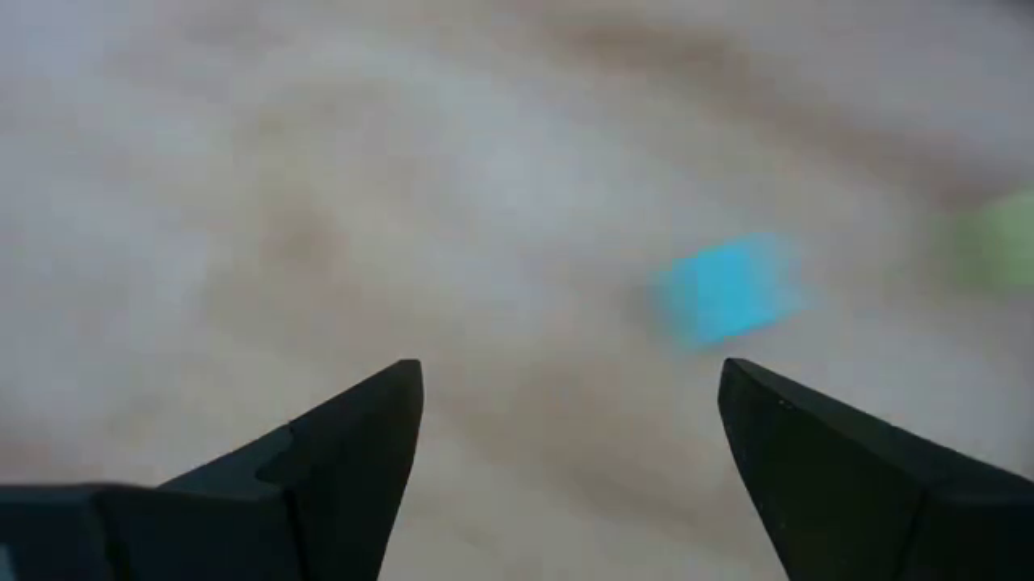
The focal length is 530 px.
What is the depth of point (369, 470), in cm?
7.8
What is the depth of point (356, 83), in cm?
21.5
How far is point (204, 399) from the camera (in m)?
0.205
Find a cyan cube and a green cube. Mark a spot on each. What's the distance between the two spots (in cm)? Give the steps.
Cyan cube: pixel (727, 288), depth ≈ 16.8 cm
Green cube: pixel (994, 241), depth ≈ 19.2 cm
Gap across the image ≈ 11.0 cm
Depth gap = 19.2 − 16.8 = 2.4 cm
Total distance = √(gap across the image² + depth gap²) = √(11.0² + 2.4²) = 11.3 cm
